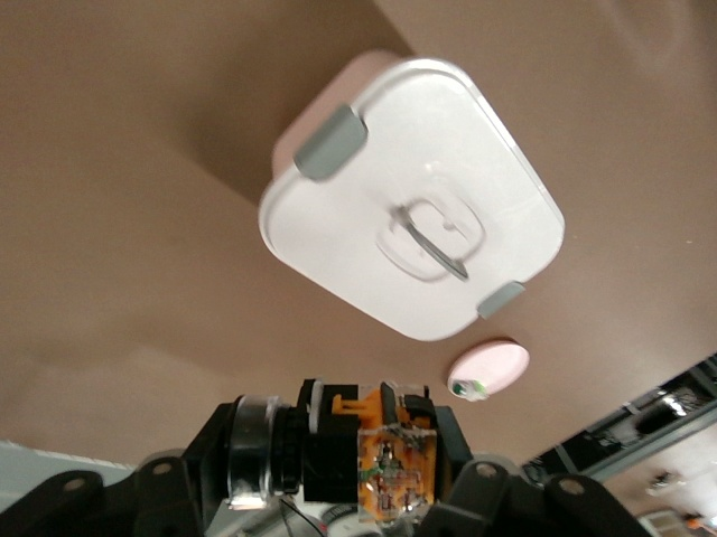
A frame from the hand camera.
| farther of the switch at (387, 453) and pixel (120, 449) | pixel (120, 449) |
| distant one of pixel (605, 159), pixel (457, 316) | pixel (605, 159) |
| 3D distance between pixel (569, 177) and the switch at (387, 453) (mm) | 643 |
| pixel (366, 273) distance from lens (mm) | 468 |
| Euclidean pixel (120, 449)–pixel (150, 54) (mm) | 712 |
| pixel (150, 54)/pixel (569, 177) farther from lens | pixel (569, 177) |
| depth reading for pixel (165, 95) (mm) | 442 |
